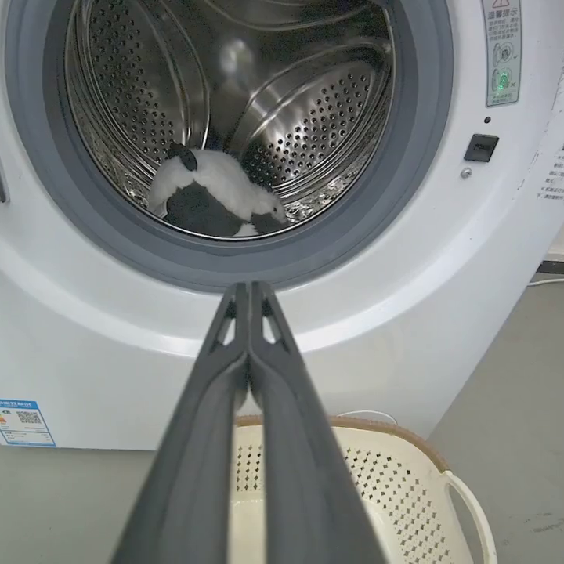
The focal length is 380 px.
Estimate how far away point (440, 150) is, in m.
0.313
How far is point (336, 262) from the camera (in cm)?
37.1
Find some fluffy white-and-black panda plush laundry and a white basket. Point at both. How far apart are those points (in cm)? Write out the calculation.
Fluffy white-and-black panda plush laundry: pixel (204, 197), depth ≈ 49.1 cm
White basket: pixel (403, 476), depth ≈ 47.4 cm
Offset across the image ≈ 43.5 cm
Depth offset = 49.1 - 47.4 = 1.7 cm
Straight-line distance = √(offset across the image² + depth offset²) = √(43.5² + 1.7²) = 43.5 cm
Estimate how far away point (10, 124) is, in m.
0.294
